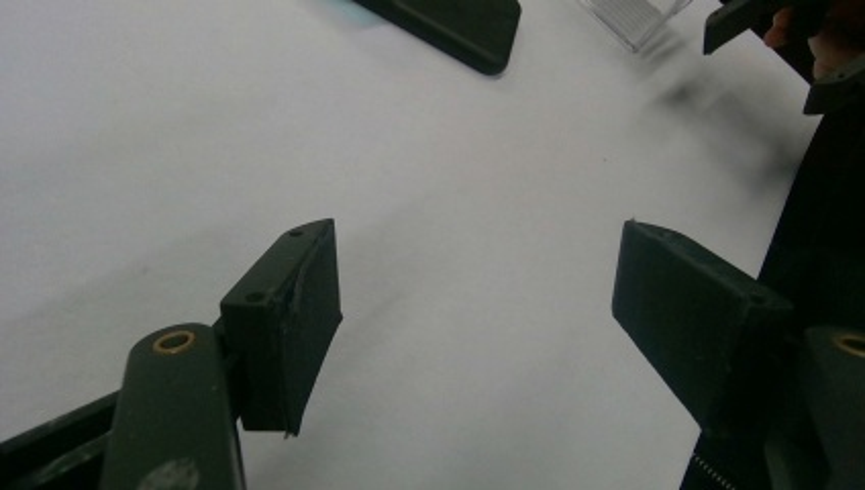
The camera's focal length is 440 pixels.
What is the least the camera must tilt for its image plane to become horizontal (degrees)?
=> Approx. 36 degrees.
